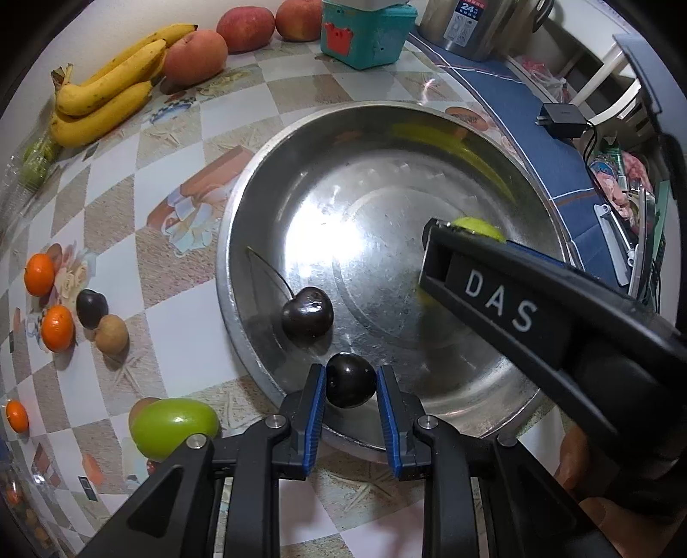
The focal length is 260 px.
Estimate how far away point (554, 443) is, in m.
0.153
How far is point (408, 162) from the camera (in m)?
0.176
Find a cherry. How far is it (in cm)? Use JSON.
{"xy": [350, 379], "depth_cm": 11.4}
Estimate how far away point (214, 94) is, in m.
0.170
